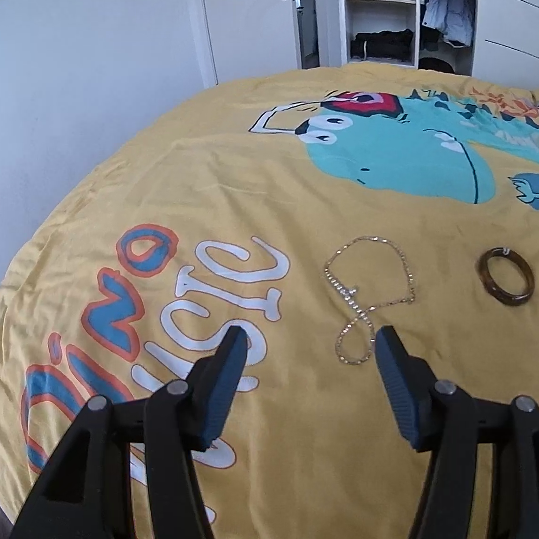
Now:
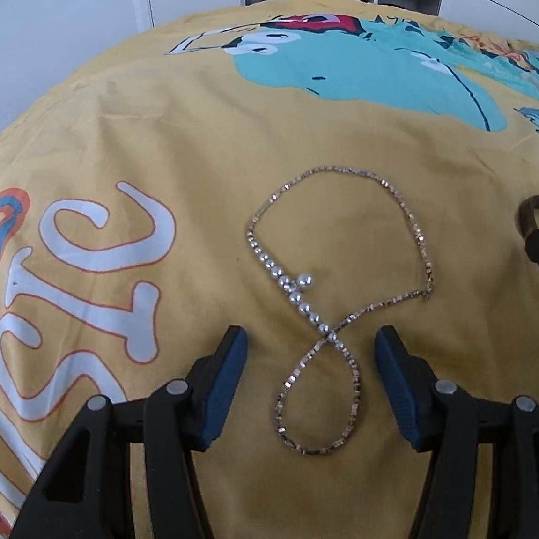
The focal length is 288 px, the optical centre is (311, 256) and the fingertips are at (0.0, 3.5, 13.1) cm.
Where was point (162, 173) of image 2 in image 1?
[277, 234]
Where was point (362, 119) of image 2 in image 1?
[390, 205]
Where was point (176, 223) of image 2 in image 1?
[290, 261]
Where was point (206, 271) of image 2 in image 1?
[305, 285]
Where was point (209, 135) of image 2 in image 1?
[300, 212]
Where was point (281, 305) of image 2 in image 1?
[341, 302]
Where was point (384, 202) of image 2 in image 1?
[394, 256]
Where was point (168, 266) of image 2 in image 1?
[286, 281]
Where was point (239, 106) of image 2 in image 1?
[316, 192]
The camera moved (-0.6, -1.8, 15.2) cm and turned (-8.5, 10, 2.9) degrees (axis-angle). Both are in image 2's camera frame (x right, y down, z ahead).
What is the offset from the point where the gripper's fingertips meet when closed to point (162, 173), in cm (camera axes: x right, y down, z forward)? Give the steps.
In image 1: (277, 234)
Lens distortion: too large to triangulate
Depth ~ 15.2 cm
Right of the camera ~ -9.0 cm
Down from the camera ~ -5.0 cm
From the fingertips = (right, down, depth) - fingertips = (-9.0, -5.0, 15.2) - (0.0, 3.5, 13.1) = (-9.0, -8.5, 2.1) cm
Between the fingers? no
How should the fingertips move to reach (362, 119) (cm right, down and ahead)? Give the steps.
In image 1: (390, 205)
Lens distortion: too large to triangulate
Depth ~ 19.5 cm
Right of the camera ~ 3.8 cm
Down from the camera ~ -10.2 cm
From the fingertips = (right, down, depth) - fingertips = (3.8, -10.2, 19.5) - (0.0, 3.5, 13.1) = (3.8, -13.7, 6.4) cm
Between the fingers? no
